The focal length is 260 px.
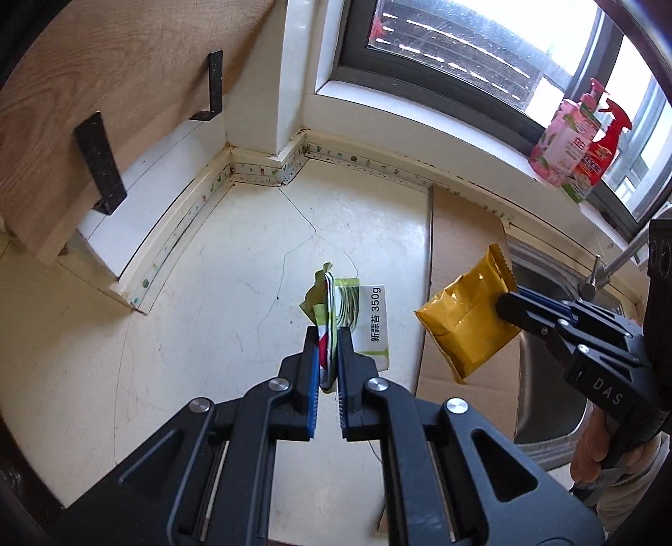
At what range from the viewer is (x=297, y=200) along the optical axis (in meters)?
0.365

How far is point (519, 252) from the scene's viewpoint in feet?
1.409

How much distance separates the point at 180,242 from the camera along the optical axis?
29.3 cm

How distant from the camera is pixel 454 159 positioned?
15.92 inches

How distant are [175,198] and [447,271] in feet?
1.250

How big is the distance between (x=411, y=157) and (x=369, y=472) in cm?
47.4

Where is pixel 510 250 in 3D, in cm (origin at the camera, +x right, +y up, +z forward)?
(36.1, 3.3, 42.6)

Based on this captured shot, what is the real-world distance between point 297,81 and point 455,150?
11.54 inches

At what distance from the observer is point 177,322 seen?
0.239 metres

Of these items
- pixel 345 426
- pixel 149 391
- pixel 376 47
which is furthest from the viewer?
pixel 376 47

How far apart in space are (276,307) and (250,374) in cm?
7.8

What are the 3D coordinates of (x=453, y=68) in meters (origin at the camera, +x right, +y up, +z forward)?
(0.273, 0.441, 0.397)

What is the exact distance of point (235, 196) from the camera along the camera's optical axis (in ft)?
1.158

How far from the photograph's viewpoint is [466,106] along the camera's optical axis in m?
0.421

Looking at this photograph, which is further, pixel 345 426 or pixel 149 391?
pixel 149 391

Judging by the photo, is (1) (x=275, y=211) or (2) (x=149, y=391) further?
(1) (x=275, y=211)

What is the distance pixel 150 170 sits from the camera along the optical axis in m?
0.229
